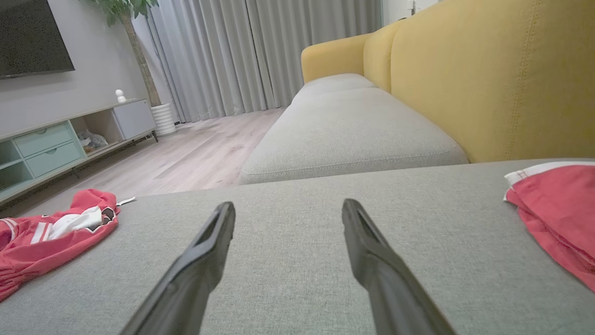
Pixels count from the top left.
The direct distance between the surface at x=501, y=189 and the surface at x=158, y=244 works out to 1.5 feet.
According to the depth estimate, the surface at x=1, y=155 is 5.4 feet from the camera.
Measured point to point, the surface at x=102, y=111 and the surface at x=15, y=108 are 2.1 feet apart.
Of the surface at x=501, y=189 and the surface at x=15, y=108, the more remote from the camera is the surface at x=15, y=108.
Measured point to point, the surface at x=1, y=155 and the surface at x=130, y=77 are 5.9 feet apart.
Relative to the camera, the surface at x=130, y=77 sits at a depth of 10.3 feet.
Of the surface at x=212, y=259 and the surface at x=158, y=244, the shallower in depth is the surface at x=212, y=259.
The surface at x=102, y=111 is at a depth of 8.0 feet.
